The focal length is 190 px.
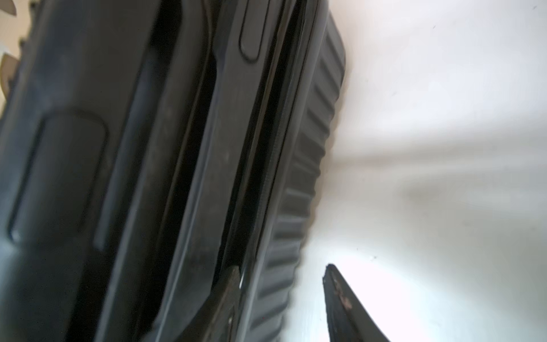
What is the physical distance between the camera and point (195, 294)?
104mm

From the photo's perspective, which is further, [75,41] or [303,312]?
[303,312]

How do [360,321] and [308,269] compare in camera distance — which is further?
[308,269]

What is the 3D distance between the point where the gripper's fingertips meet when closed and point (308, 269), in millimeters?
105

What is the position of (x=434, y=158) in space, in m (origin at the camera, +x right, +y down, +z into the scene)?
(0.117, -0.007, 0.140)

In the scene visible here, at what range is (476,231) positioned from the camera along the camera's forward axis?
0.12 meters

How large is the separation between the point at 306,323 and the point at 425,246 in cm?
11.9

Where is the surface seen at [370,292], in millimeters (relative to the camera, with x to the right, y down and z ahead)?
(75, 91, 151)

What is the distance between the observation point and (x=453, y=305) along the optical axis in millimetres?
122

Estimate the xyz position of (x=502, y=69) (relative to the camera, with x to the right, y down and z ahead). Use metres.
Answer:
(0.150, -0.061, 0.126)

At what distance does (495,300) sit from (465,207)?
0.166 feet

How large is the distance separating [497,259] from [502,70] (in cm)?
11.3

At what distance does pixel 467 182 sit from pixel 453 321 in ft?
0.27

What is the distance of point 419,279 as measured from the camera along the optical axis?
0.14 m

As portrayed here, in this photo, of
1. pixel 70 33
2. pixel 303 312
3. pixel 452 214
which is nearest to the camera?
pixel 70 33

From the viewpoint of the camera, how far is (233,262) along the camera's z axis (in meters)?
0.12

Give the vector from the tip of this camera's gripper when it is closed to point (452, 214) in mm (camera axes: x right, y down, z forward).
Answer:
(121, -22, 36)

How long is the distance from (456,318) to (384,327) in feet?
0.15

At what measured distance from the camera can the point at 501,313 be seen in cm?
10.9

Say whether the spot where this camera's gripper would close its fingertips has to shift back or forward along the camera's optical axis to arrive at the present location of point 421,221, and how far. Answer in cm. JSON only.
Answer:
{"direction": "forward", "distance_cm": 4.6}

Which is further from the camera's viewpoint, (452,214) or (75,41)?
(452,214)

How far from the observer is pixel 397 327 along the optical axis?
13.6 centimetres

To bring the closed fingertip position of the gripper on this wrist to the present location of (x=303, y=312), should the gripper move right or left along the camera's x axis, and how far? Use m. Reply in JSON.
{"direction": "right", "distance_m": 0.026}

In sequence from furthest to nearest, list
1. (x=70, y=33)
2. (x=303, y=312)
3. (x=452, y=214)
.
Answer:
(x=303, y=312) → (x=452, y=214) → (x=70, y=33)

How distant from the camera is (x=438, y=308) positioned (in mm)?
126

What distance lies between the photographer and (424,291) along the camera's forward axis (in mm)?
132

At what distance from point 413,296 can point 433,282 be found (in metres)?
0.02
